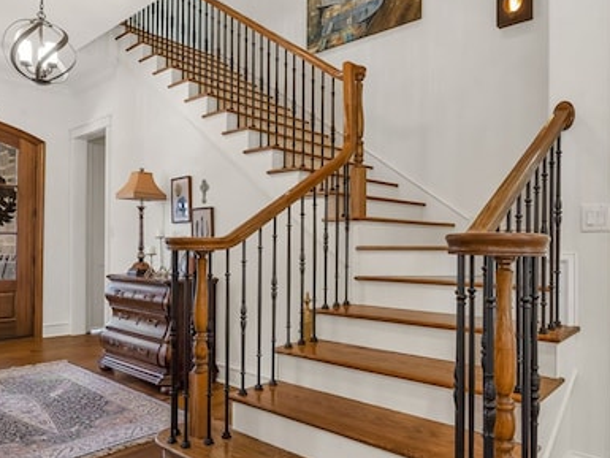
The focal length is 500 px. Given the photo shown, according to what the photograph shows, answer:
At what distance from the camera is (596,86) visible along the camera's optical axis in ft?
6.80

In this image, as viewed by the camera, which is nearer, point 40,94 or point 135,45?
point 135,45

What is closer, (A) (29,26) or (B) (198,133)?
(A) (29,26)

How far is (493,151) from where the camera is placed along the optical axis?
3572 millimetres

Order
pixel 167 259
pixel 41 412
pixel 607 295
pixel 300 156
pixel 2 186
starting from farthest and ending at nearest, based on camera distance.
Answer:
pixel 2 186
pixel 167 259
pixel 300 156
pixel 41 412
pixel 607 295

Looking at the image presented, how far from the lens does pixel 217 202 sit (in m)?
4.28

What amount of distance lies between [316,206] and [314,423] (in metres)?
1.44

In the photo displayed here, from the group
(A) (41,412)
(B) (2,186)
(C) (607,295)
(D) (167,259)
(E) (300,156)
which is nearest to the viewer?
(C) (607,295)

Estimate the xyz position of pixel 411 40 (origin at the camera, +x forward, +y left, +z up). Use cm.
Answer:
(414, -89, 157)

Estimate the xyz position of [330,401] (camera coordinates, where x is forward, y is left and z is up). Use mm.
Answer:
(2307, -124, -800)

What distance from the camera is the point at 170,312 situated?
3.86 m

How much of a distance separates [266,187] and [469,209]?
1.54 m

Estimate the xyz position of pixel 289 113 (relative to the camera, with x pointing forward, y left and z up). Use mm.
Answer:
(5193, 138, 1168)

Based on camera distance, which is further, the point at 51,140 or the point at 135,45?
the point at 51,140

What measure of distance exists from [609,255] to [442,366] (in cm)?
87

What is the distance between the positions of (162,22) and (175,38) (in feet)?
0.88

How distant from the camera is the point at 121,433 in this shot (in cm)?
303

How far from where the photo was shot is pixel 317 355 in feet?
8.09

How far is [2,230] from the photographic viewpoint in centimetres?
612

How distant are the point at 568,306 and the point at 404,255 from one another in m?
1.12

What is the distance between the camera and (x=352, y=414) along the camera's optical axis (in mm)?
2149

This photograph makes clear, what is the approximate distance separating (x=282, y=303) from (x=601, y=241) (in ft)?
7.22

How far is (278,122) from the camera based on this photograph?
435 centimetres
